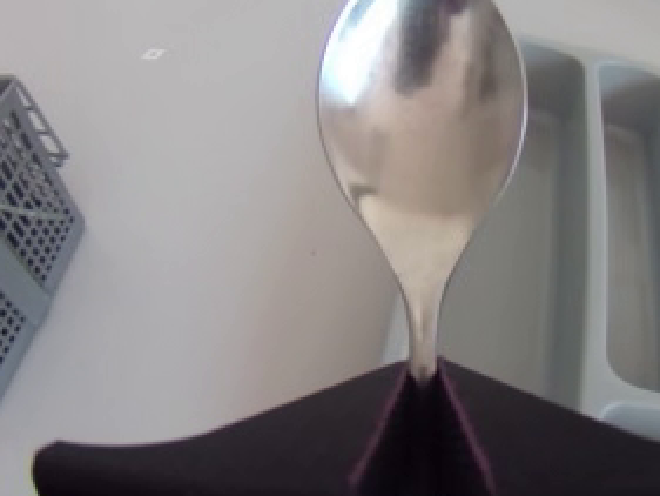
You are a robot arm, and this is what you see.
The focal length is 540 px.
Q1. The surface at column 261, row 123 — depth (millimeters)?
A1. 372 mm.

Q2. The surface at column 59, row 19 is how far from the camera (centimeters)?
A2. 52.1 cm.

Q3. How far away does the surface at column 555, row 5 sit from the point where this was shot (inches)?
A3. 18.0 in.

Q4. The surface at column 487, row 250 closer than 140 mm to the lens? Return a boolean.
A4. False

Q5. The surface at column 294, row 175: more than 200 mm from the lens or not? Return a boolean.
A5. True

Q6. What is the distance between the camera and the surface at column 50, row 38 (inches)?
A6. 19.5 in.

